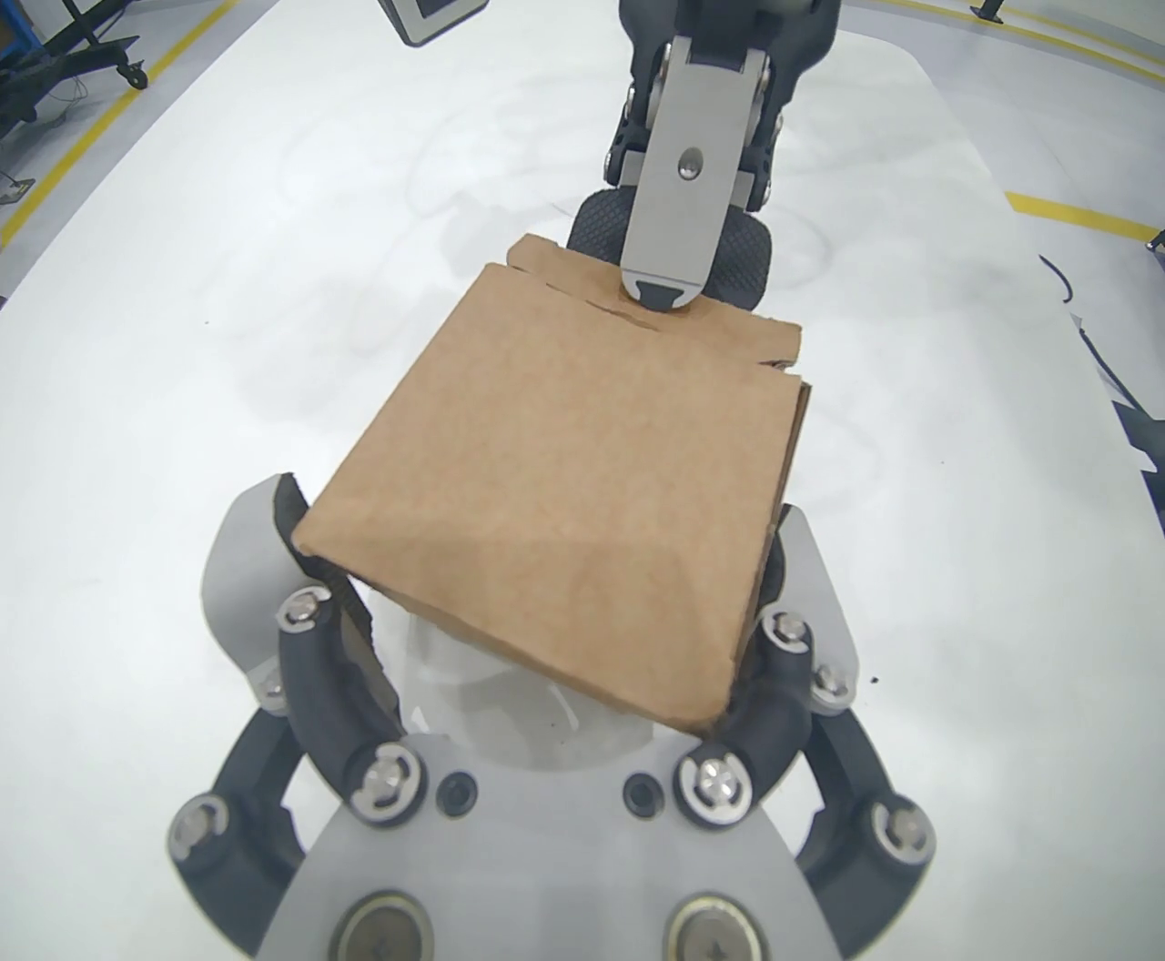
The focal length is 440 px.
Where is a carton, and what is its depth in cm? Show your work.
Location: (566, 475)
Endpoints: (383, 405), (771, 538)
Size in the image = sqrt((771 - 383)^2 + (538 - 405)^2) = 410 px
Real size: about 8.8 cm
Distance = focal length * real size / size in the image = 440 * 8.8 / 410 = 9.4 cm
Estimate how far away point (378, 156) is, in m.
0.254
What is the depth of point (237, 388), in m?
0.185
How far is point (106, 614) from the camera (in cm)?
14.5
